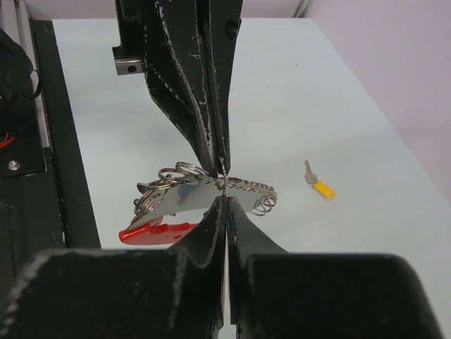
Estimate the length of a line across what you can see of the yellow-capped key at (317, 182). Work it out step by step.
True size ~ 7.0 cm
Endpoints: (306, 170), (330, 198)
Size in the image = sqrt((330 - 306)**2 + (198 - 170)**2) = 37 px
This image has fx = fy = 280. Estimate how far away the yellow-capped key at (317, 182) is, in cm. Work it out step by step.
Depth = focal length * true size / size in the image = 280 * 7.0 / 37 = 53.0 cm
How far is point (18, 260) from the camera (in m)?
0.346
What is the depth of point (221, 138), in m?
0.157
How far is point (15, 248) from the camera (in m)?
0.351
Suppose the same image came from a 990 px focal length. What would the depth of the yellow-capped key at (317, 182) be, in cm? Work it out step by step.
Depth = focal length * true size / size in the image = 990 * 7.0 / 37 = 187.3 cm
